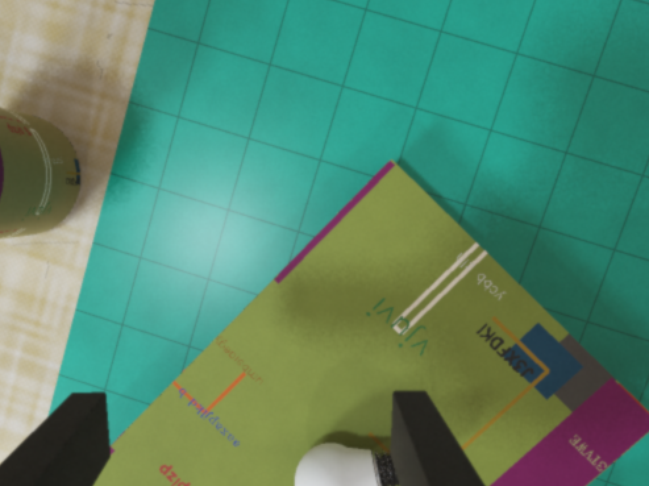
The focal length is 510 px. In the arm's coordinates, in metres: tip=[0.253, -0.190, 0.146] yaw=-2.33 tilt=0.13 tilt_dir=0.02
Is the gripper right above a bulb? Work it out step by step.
Bulb: at (342, 480)
Going straight down, the gripper lands at: (295, 313)
Offset right in the picture ≈ 0.020 m
Offset up in the picture ≈ -0.056 m
Picture right, in the arm's axes = (cos(yaw), sin(yaw)) = (cos(-2.33), sin(-2.33)) = (-0.688, -0.725)
Picture up, in the arm's axes = (-sin(yaw), cos(yaw)) = (0.725, -0.688)
Move = offset right × picture right + offset up × picture up = 0.020 × (-0.688, -0.725) + (-0.056) × (0.725, -0.688) = (-0.054, 0.024) m
Target = tip + move = (0.253, -0.190) + (-0.054, 0.024) = (0.199, -0.166) m
Length of the move = √((-0.054)² + 0.024²) = 0.059 m
Lined up (within 0.02 m)? 0.059 ≥ 0.02, so no
